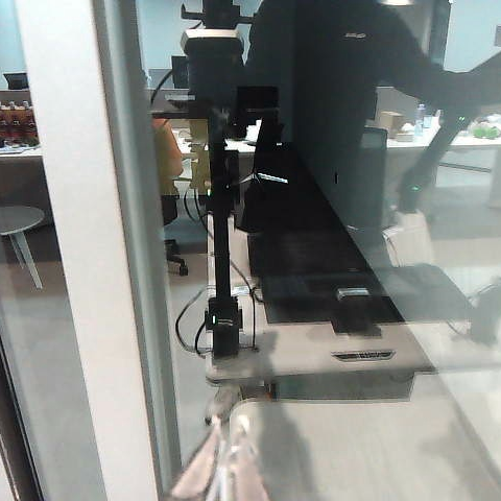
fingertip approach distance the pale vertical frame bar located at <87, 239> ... 177mm
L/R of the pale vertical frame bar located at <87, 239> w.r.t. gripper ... Left
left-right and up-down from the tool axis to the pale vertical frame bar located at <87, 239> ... Left 100mm, then down 47mm
